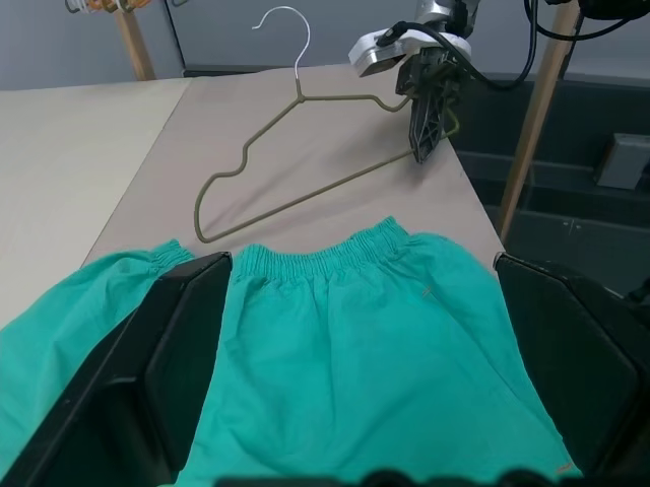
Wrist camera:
What is the depth value of the spot at (378,63), in millimeters?

Estimated at 381 mm.

What depth does the camera see the spot at (390,57) at, in millimeters?

Estimated at 375 mm.

What's the depth to the spot at (570,329), in millimeters?

About 74 mm.

Camera-wise, the spot at (616,326) or the spot at (139,56), which is closer?

It looks like the spot at (616,326) is nearer.

